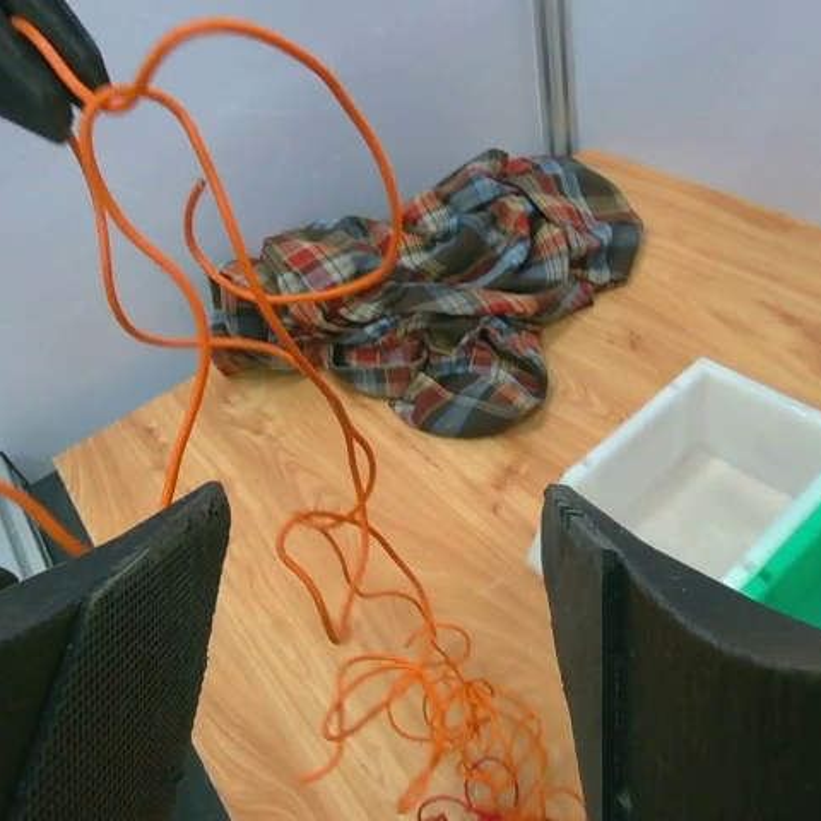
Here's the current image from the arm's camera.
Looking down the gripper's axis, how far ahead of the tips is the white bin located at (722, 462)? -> That'd be 9.2 in.
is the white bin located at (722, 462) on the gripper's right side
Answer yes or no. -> Yes
